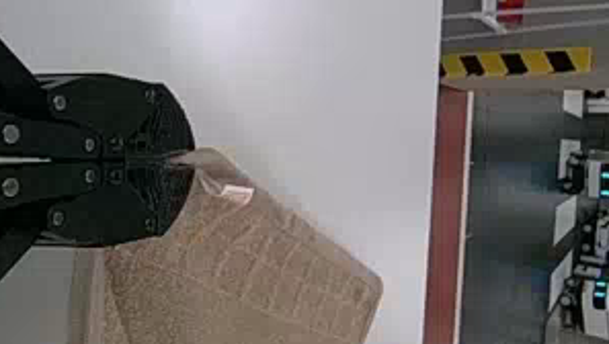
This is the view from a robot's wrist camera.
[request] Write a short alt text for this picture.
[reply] A black robot gripper pinches the corner of a brown cloth on a white table.
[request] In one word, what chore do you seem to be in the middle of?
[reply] Folding
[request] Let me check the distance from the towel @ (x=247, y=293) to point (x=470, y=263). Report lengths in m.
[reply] 3.13
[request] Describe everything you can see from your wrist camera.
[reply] A black gripper reaches in from the left and is closed on the corner of a brown, textured cloth that lies on a white surface. A small pale tag sticks out near the gripped corner. On the right, beyond the edge of the surface, there is a grey floor, a strip of yellow and black hazard striping and some blurry equipment.
